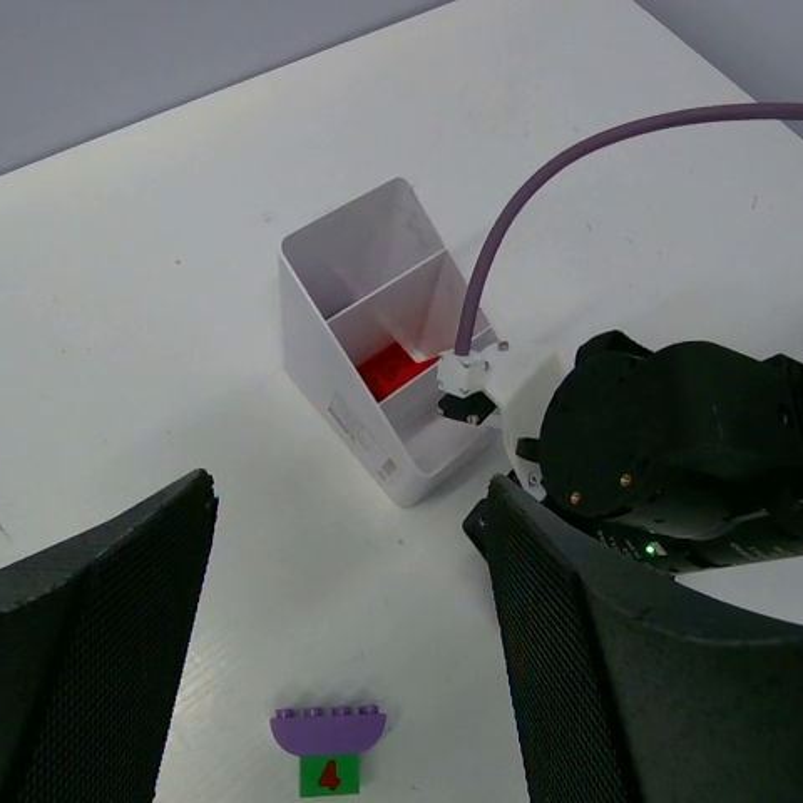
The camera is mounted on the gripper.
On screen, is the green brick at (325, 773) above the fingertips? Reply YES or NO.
NO.

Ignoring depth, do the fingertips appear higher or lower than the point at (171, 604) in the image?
Higher.

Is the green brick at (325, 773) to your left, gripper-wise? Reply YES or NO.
YES.

